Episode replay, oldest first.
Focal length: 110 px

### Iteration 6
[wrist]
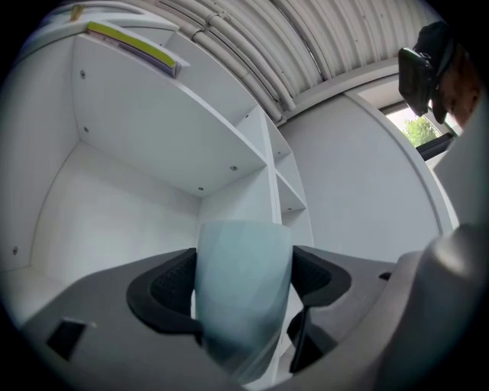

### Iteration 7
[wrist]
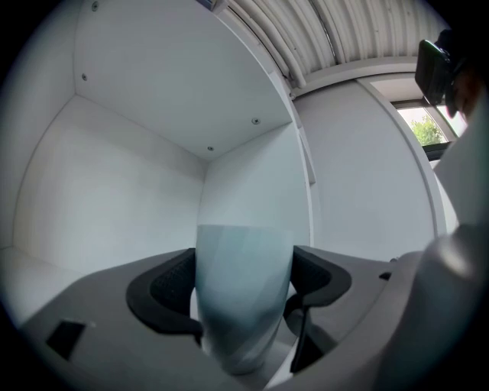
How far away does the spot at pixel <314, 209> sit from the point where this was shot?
36.0 cm
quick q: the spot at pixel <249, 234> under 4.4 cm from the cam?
no
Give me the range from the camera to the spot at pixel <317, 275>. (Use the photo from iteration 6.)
6.1 cm
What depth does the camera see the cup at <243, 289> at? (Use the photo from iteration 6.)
6.7 cm
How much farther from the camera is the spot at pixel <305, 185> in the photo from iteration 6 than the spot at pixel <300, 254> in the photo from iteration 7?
71.9 cm
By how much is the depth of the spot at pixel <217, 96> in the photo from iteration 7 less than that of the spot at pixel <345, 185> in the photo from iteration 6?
48.3 cm
